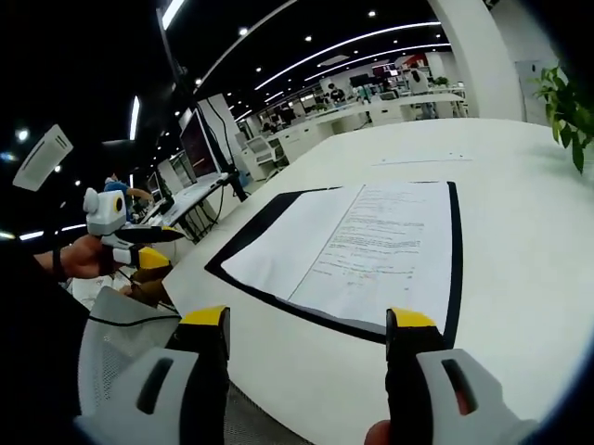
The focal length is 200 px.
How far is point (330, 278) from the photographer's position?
24.4 cm

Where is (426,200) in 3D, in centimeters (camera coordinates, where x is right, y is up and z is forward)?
(20.7, 4.5, 28.5)

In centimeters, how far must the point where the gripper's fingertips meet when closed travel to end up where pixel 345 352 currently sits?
8.5

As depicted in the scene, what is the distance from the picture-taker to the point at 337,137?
1034 mm

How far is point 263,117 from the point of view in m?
4.82

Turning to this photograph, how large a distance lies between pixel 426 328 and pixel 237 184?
0.80 metres

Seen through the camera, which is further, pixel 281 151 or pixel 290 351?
pixel 281 151

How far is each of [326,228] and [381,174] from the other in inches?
8.87

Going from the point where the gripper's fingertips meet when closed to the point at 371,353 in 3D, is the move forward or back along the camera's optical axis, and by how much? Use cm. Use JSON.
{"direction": "forward", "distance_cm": 2.8}

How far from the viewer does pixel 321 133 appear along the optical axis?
8.295ft

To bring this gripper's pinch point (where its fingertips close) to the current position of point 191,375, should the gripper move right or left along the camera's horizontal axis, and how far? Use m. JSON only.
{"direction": "left", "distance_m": 0.037}

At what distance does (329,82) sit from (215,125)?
354.4 cm

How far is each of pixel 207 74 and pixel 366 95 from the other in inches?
169.21

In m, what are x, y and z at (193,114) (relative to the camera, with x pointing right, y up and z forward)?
(-0.360, 0.367, 0.485)

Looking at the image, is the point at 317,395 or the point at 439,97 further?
the point at 439,97

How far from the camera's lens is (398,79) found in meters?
3.38

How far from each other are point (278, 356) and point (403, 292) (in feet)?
0.51

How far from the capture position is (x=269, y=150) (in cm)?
313.3

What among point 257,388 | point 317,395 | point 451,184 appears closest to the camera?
point 317,395

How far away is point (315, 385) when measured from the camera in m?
0.15

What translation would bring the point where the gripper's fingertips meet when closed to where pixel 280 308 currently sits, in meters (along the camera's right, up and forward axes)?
(-0.036, -0.048, 0.123)

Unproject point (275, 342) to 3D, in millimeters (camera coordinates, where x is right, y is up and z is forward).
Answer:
(-35, -139, 206)

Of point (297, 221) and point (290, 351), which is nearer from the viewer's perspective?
point (290, 351)

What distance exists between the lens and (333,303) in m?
0.21

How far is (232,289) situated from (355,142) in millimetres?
773

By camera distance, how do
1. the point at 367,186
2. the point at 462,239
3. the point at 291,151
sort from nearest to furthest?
the point at 462,239, the point at 367,186, the point at 291,151

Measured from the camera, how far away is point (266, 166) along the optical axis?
345.1cm
